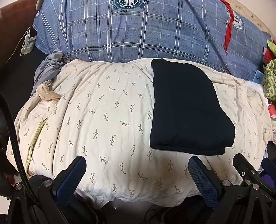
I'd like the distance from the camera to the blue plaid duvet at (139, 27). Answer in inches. Estimated at 18.1 inches.
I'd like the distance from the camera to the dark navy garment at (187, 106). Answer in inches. Estimated at 11.6 inches.
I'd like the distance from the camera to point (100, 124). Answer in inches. Estimated at 12.5 inches.
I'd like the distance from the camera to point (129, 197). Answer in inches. Estimated at 9.9 inches.
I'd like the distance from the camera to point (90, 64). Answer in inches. Estimated at 19.5 inches.
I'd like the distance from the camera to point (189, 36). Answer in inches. Estimated at 18.7 inches.
